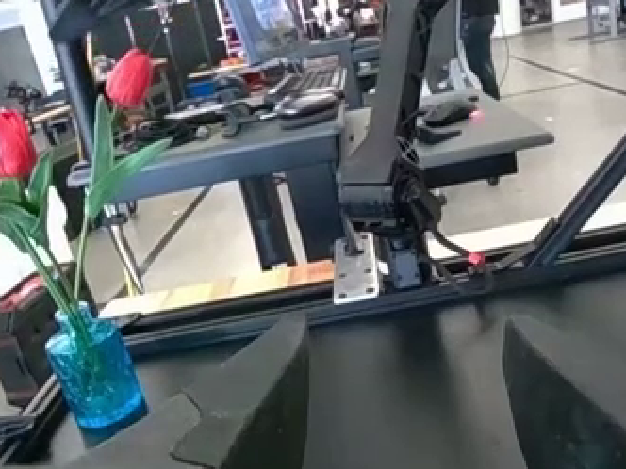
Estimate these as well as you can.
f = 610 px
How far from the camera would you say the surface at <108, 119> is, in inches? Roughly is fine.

about 20 in

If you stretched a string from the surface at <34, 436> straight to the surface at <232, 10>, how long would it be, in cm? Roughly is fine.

about 65 cm

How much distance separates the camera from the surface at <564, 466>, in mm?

about 80 mm

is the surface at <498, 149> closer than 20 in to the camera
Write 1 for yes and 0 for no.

0

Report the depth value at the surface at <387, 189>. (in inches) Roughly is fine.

about 23 in

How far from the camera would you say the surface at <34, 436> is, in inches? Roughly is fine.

about 22 in

